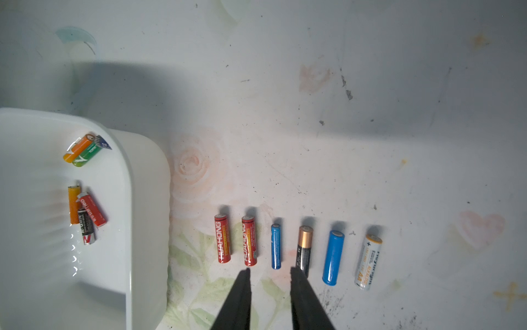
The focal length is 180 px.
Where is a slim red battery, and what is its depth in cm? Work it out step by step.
Position in the image: (85, 198)
Endpoints: (81, 193), (102, 225)
Span in pixels = sqrt((102 - 81)^2 + (225 - 193)^2) = 38 px
Actual span: about 4.4 cm
Distance from the camera = focal length * actual span / span in pixels = 180 * 4.4 / 38 = 20.8 cm
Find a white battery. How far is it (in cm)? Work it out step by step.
Position in the image: (372, 243)
Endpoints: (361, 288), (374, 235)
Span in pixels = sqrt((374 - 361)^2 + (288 - 235)^2) = 55 px
Actual span: about 5.1 cm
Distance from the camera = focal length * actual span / span in pixels = 180 * 5.1 / 55 = 16.7 cm
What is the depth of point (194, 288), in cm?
22.3
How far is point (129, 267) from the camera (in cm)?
15.3
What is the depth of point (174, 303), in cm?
23.0
